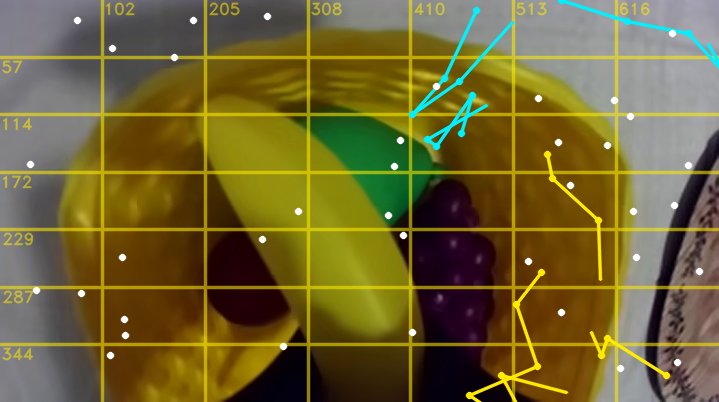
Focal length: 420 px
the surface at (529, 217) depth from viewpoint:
6.4 in.
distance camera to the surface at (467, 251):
6.8 in.
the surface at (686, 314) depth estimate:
9.8 in.
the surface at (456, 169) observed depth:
7.2 in.
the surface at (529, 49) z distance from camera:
8.5 in.
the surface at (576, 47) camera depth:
8.5 in.
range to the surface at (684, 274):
9.5 in.
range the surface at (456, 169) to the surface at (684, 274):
8.8 in.
